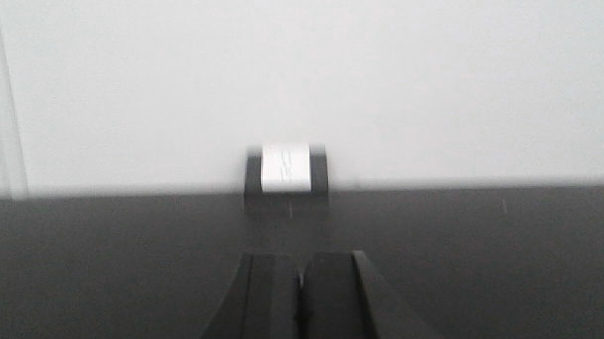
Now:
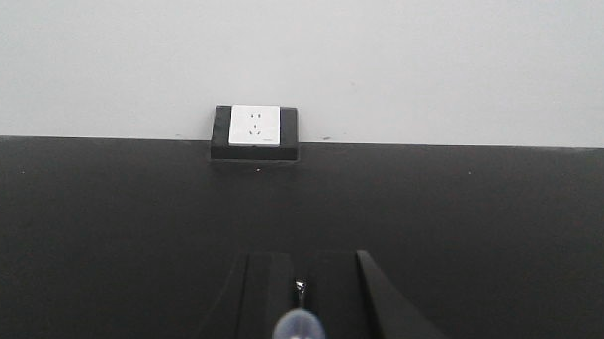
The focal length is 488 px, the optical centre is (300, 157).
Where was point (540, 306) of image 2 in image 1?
[588, 315]
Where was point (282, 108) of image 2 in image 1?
[311, 146]
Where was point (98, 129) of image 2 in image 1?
[136, 181]
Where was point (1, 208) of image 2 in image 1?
[45, 248]
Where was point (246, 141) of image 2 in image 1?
[277, 183]
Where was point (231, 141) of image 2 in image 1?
[263, 184]
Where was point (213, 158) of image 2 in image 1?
[245, 201]
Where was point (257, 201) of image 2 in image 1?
[290, 234]
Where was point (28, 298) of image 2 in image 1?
[70, 321]
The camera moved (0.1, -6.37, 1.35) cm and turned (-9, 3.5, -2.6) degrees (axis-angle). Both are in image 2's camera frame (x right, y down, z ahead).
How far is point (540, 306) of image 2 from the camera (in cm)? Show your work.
Same point in image 1: (588, 315)
Lens distortion: small
With the camera's turn undone = (588, 315) rotated by (9, -3.5, 2.6) degrees = (534, 241)
Shift in y = 241 - 306 = -65 px
Pixels from centre = 241 - 157 = 84 px
Depth = (focal length · move down - pixels from centre · move ahead) / shift = (488 · (-6.37) - 84 · 1.35) / (-65) = (-3108.56 - 113.4) / (-65) = -3221.96 / (-65) = 49.6 cm
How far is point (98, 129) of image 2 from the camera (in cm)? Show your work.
Same point in image 1: (136, 181)
Lens distortion: small
With the camera's turn undone = (136, 181) rotated by (9, -3.5, 2.6) degrees = (102, 95)
Shift in y = 95 - 129 = -34 px
Pixels from centre = 95 - 157 = -62 px
Depth = (focal length · move down - pixels from centre · move ahead) / shift = (488 · (-6.37) - (-62) · 1.35) / (-34) = (-3108.56 - (-83.7)) / (-34) = -3024.86 / (-34) = 89.0 cm
